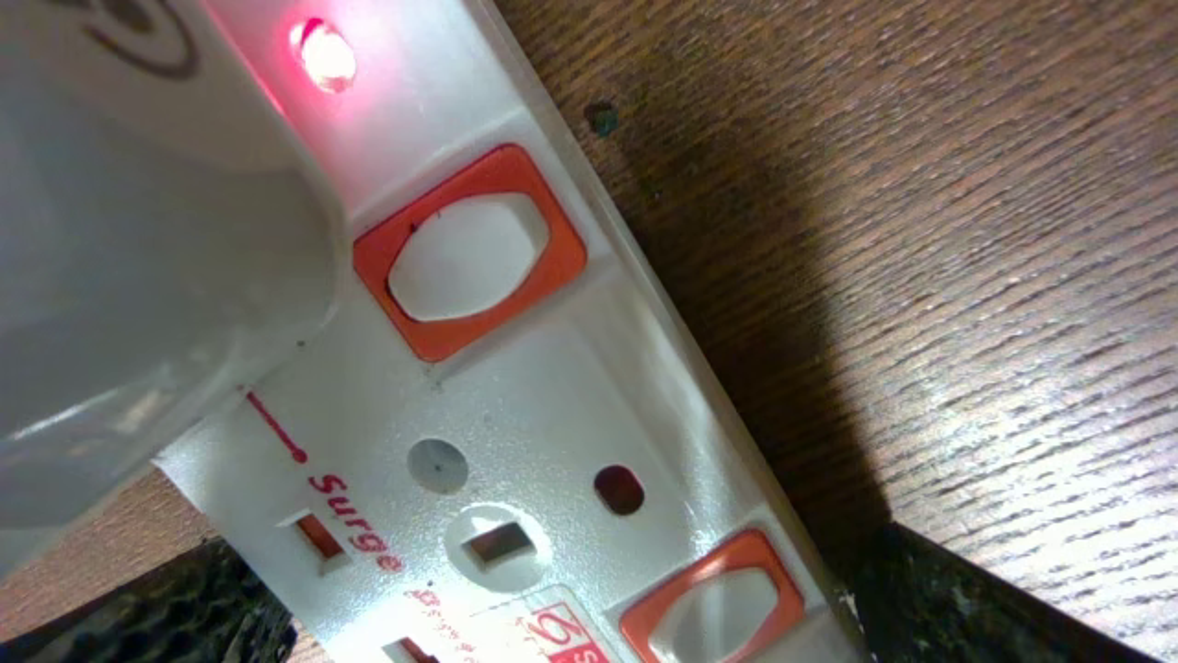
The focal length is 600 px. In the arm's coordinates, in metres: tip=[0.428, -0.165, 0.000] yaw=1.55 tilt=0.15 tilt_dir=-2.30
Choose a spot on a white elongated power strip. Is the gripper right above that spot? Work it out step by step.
White elongated power strip: at (485, 485)
Where the gripper would land: (582, 549)
Offset right in the image ≈ -0.008 m
Offset up in the image ≈ 0.024 m
Image right, in the arm's axes = (cos(yaw), sin(yaw)) = (cos(1.55), sin(1.55)) = (0.021, 1.000)
Image up, in the arm's axes = (-sin(yaw), cos(yaw)) = (-1.000, 0.021)
Move = offset right × image right + offset up × image up = -0.008 × (0.021, 1.000) + 0.024 × (-1.000, 0.021) = (-0.024, -0.007) m
Target = tip + move = (0.428, -0.165) + (-0.024, -0.007) = (0.404, -0.172) m
Length of the move = √((-0.024)² + (-0.007)²) = 0.025 m
Lined up (within 0.02 m)? 0.025 ≥ 0.02, so no
